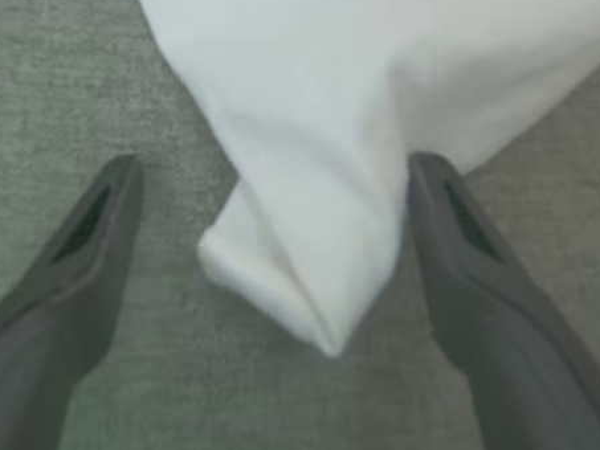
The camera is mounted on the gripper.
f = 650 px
**Question:** Which is closer to the camera if you compare the spot at 50,380 and the white sleeve at 374,24?
a. the spot at 50,380 b. the white sleeve at 374,24
**Answer:** a

**Question:** For this image, determine the depth of the spot at 69,12.
a. 7.0 cm b. 21.0 cm c. 12.1 cm
**Answer:** c

**Question:** For the log: distance between the white sleeve at 374,24 and the spot at 265,377?
a. 14.4 cm b. 6.8 cm c. 30.7 cm d. 65.5 cm
**Answer:** b

**Question:** what is distance of the spot at 549,3 to the camera
a. 21.6 cm b. 3.9 cm c. 12.2 cm d. 6.9 cm
**Answer:** c

**Question:** Determine the distance from the spot at 50,380 to the spot at 160,293.
a. 1.9 cm b. 4.2 cm
**Answer:** b

**Question:** What's the depth of the spot at 470,80 in this frame?
a. 12.1 cm b. 7.8 cm
**Answer:** a

**Question:** In this photo, does the spot at 160,293 lie less than 6.3 cm from the point the shot was taken from?
a. No b. Yes
**Answer:** a

